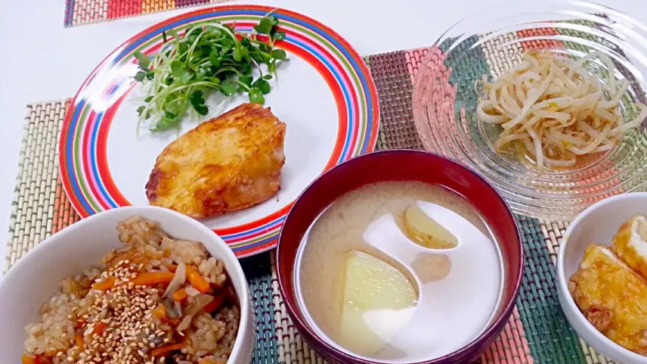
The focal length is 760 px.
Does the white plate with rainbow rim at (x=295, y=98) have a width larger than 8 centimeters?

Yes.

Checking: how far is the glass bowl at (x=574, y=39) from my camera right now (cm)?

47.6 centimeters.

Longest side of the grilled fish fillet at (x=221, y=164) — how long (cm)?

8.5 centimeters.

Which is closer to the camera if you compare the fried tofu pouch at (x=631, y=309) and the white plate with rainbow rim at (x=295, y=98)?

The fried tofu pouch.

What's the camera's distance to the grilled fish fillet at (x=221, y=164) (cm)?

41.6 centimeters.

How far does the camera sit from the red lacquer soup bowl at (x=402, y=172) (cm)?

37.8 centimeters.

